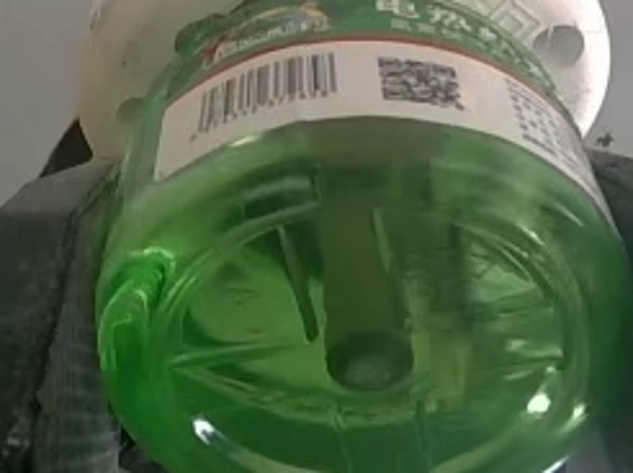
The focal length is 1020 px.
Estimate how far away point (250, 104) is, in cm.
7.8
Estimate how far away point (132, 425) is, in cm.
8.4
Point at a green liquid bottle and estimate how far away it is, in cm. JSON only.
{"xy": [364, 284], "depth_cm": 7.8}
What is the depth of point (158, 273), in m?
0.078
